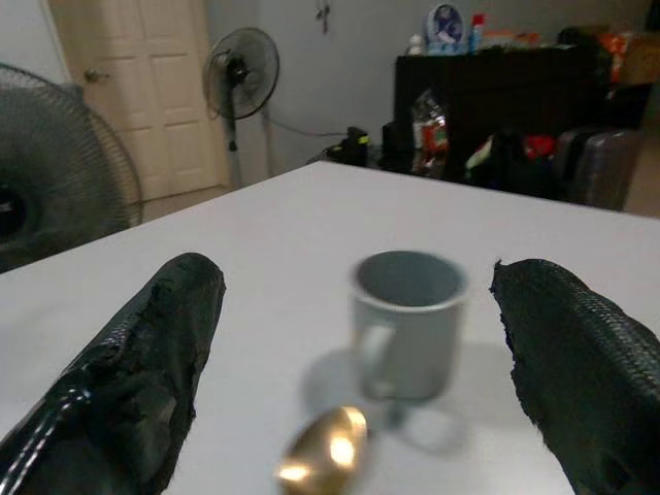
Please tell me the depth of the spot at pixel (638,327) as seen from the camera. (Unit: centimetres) 6.7
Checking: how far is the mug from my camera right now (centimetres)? 26.2
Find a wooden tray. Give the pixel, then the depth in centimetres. Wooden tray not found
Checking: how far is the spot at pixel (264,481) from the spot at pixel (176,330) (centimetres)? 21.2
